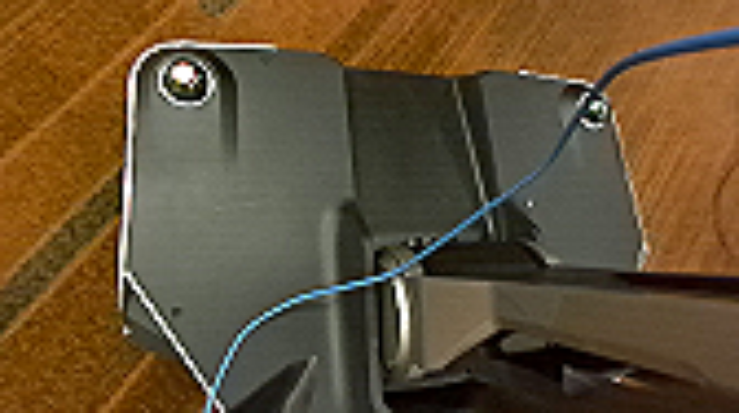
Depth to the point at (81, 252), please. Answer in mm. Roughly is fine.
Around 614 mm.
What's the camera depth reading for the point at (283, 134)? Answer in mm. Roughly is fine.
Around 433 mm.
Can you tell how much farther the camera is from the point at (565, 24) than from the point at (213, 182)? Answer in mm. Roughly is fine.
Around 575 mm.
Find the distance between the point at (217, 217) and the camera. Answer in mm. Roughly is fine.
Around 394 mm.
